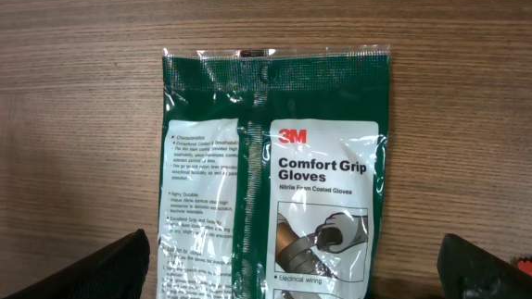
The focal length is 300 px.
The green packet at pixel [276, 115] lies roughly 95 millimeters from the fingertips.
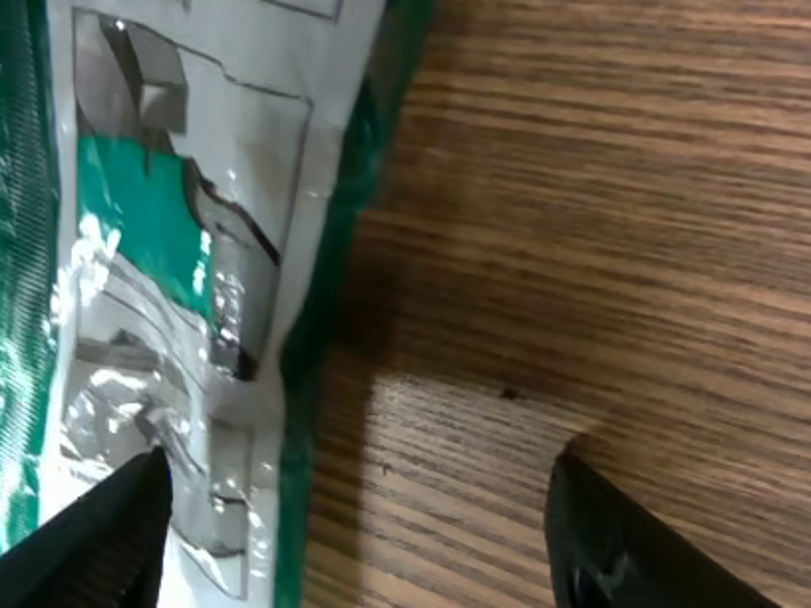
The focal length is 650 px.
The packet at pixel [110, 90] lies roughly 67 millimeters from the fingertips.
